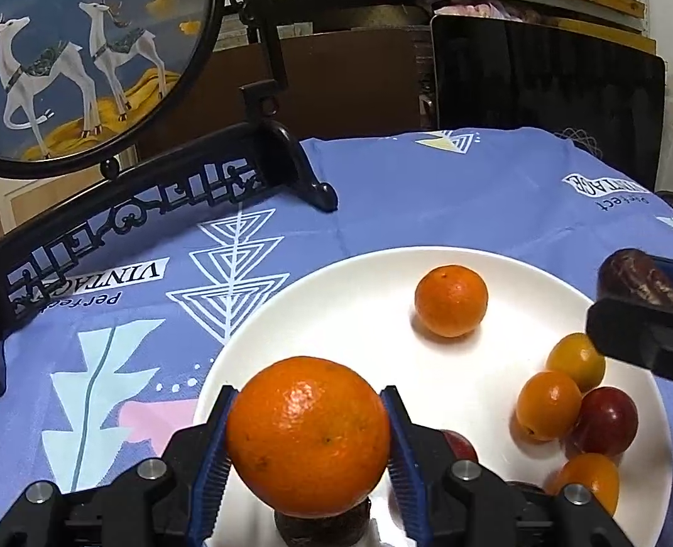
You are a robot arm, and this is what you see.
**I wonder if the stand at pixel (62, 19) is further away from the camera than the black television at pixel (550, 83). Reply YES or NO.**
NO

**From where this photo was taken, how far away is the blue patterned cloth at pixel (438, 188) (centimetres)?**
about 41.1 cm

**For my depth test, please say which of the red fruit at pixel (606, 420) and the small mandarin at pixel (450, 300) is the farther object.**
the small mandarin

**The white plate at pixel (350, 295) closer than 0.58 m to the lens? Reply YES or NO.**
YES

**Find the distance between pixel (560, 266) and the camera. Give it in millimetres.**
about 286 mm

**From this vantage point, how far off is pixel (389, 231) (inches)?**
about 13.9 in

